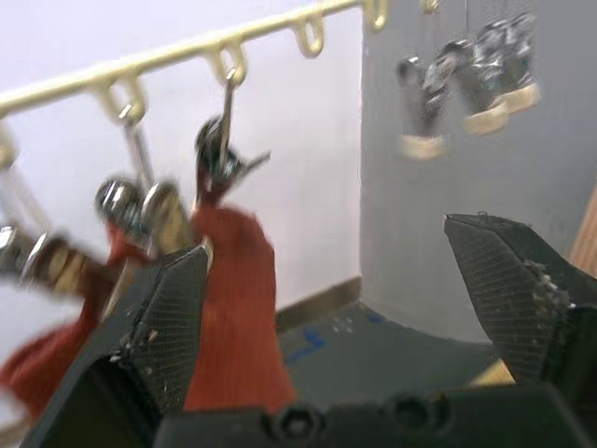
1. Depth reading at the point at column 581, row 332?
around 61 millimeters
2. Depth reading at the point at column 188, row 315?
around 90 millimeters
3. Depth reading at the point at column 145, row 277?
around 79 millimeters
